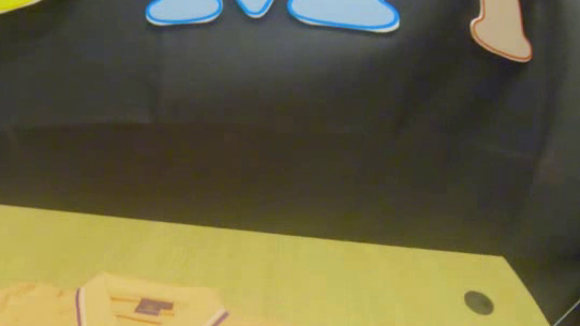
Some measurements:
Camera distance of point 342,276 in meters? Answer in JSON.

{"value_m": 0.429}

Find out if point 3,206 is farther than 1 m from the camera
Answer in JSON.

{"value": false}

Judge whether point 223,50 lies more than 0.2 m away from the camera. Answer in JSON.

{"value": true}

Please tell me the depth of point 323,197 as seen from the camera. I need it in meters. Answer in JSON.

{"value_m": 0.527}

How far is point 47,285 located from point 3,206 in meters? Answer in JSON.

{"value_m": 0.312}

